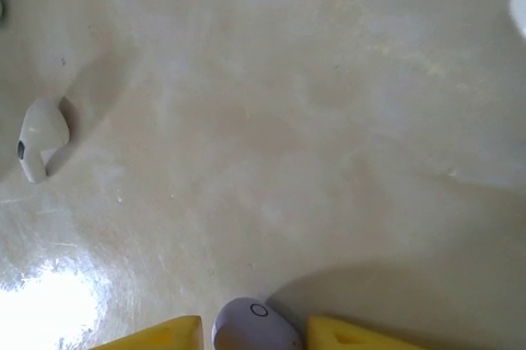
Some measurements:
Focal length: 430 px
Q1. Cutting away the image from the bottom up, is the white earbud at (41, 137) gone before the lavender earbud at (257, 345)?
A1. no

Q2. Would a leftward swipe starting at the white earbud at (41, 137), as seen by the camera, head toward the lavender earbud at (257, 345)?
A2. no

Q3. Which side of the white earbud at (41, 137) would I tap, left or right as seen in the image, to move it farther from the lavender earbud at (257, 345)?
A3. right

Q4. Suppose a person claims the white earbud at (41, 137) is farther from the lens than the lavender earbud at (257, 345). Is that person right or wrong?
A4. right

